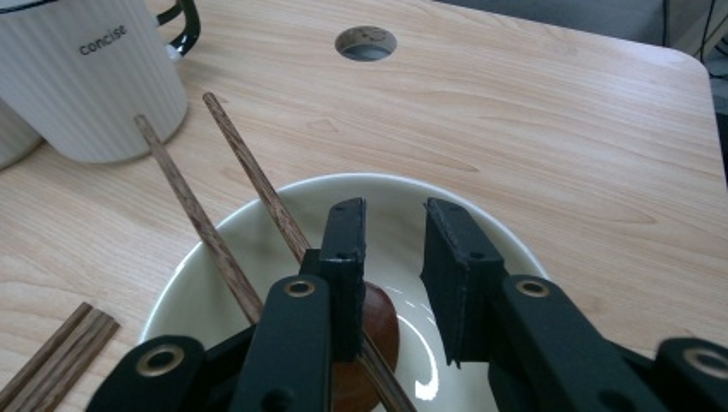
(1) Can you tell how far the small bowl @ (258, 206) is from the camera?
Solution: 4.9 inches
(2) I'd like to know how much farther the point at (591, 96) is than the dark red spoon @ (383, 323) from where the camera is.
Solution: 4.4 inches
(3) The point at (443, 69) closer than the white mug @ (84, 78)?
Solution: no
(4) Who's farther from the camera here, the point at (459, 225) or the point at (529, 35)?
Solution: the point at (529, 35)
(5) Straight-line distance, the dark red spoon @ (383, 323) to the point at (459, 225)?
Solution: 2.9 inches
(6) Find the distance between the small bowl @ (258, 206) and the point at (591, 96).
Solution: 9.8 inches
